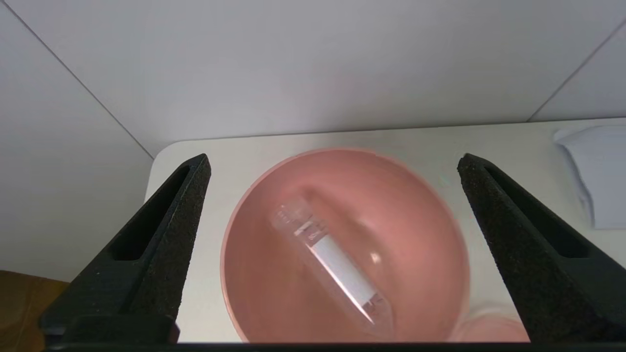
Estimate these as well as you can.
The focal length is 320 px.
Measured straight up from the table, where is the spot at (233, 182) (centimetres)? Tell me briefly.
It's 0.0 centimeters up.
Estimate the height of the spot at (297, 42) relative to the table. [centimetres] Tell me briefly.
It's 11.2 centimeters up.
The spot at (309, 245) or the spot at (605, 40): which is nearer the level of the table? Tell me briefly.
It's the spot at (309, 245).
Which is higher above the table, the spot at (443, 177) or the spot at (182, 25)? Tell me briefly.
It's the spot at (182, 25).
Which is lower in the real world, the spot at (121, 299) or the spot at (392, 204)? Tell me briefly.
The spot at (392, 204) is lower.
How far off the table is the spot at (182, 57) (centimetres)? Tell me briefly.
Its height is 10.7 centimeters.
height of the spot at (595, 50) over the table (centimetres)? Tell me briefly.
It's 8.5 centimeters up.
